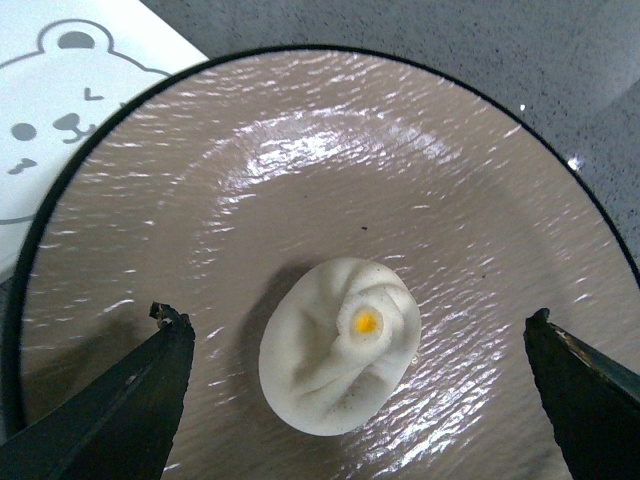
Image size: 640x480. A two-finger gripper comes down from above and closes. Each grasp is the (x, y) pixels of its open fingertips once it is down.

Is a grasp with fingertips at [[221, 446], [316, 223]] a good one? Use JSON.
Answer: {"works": false, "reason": "slips"}

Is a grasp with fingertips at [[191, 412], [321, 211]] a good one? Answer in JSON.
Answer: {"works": false, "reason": "slips"}

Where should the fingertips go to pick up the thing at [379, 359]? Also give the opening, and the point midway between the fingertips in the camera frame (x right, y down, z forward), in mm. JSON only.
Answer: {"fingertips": [[250, 285], [418, 407]], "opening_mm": 67, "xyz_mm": [4, 32, 129]}

